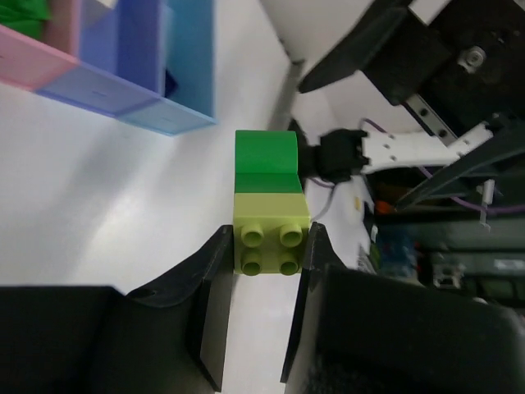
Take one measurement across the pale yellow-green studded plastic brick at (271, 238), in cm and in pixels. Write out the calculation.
Physical size ≈ 3.5 cm
Opposite edges: (271, 193), (271, 272)
Size in the image = 272 - 193 = 79 px
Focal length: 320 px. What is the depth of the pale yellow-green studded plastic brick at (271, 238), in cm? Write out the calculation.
Depth = focal length * physical size / size in the image = 320 * 3.5 / 79 = 14.2 cm
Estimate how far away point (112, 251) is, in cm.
31.2
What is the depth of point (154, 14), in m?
0.301
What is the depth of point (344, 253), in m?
0.855
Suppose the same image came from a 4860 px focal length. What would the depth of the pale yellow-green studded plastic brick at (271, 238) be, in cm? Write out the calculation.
Depth = focal length * physical size / size in the image = 4860 * 3.5 / 79 = 215.3 cm
